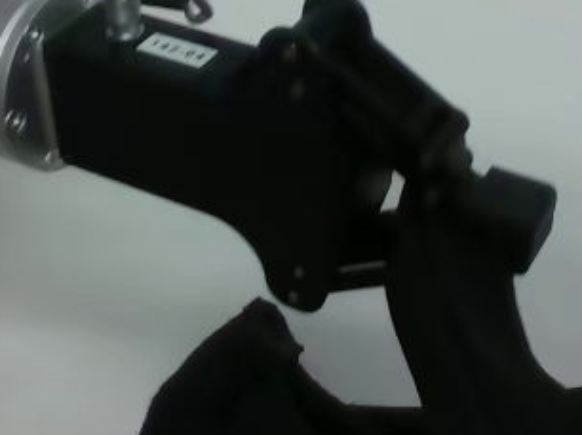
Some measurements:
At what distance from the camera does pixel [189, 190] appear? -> Close to 10.9 inches.
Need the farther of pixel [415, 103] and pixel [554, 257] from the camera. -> That's pixel [554, 257].
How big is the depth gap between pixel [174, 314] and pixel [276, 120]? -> 6.4 inches more distance.
